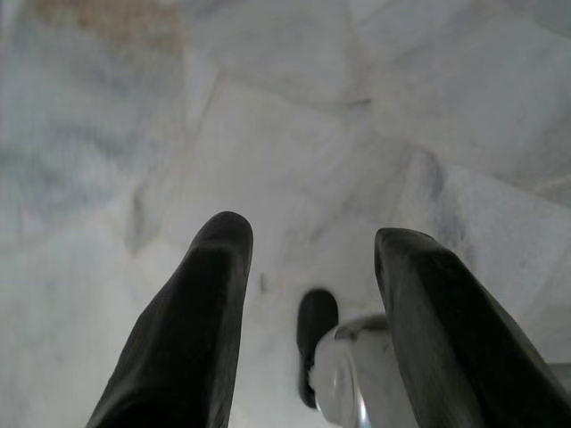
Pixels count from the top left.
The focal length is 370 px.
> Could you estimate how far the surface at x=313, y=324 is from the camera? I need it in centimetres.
61.1
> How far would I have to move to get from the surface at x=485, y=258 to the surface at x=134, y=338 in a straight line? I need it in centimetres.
71.7
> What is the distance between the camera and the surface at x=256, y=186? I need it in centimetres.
64.8
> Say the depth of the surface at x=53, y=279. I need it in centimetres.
61.3
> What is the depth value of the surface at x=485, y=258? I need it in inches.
26.3
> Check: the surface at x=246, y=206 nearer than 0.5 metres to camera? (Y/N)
N
